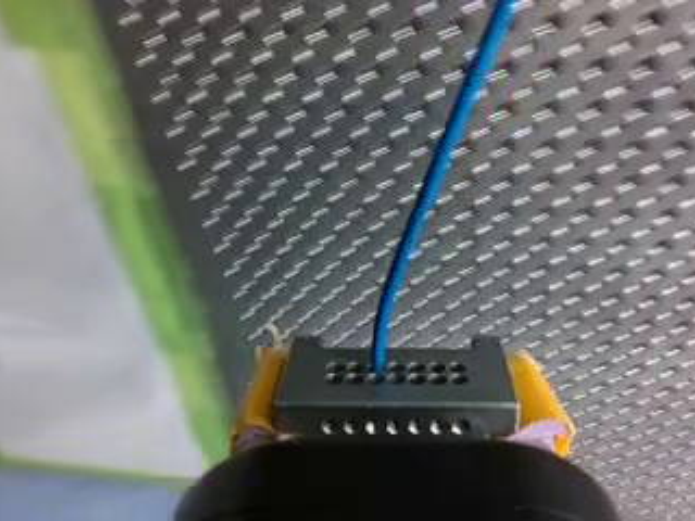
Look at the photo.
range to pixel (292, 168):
355 mm
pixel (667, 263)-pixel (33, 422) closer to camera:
pixel (667, 263)
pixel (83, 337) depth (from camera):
508 mm
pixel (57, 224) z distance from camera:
428 mm
